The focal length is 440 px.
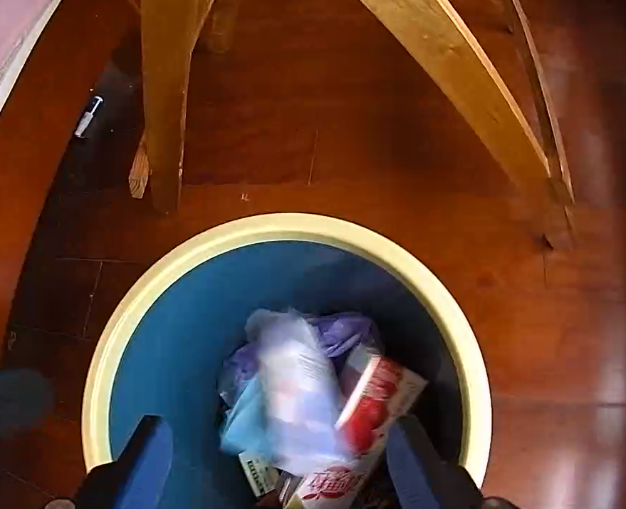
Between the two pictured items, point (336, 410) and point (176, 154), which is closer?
point (336, 410)

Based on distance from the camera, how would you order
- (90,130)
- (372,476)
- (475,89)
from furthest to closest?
(90,130)
(372,476)
(475,89)

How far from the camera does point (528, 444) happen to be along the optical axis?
409mm

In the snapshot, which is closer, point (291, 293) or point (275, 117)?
point (291, 293)

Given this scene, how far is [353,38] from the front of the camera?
64.2 cm

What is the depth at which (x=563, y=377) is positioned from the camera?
1.401 ft

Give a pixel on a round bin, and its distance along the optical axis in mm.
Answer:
(94,398), 229 mm

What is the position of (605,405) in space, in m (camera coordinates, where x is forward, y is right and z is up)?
(0.405, 0.346, -0.162)

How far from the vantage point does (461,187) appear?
518 millimetres

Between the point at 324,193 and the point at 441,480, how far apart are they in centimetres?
48.3

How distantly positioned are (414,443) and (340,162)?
0.493m

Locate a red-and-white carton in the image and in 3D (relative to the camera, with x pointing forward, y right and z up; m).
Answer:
(375, 398), at (0.327, 0.050, -0.111)

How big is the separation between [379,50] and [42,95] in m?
0.478

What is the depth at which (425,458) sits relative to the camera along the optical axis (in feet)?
0.289

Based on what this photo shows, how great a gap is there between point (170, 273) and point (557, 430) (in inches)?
17.11

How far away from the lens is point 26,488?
1.525 feet

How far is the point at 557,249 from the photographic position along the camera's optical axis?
470mm

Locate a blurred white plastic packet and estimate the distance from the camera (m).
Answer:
[293,383], 0.326 m

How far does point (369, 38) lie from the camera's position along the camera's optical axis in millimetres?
636

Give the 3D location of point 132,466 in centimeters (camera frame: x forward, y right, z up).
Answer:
(8.2, -3.9, -4.6)
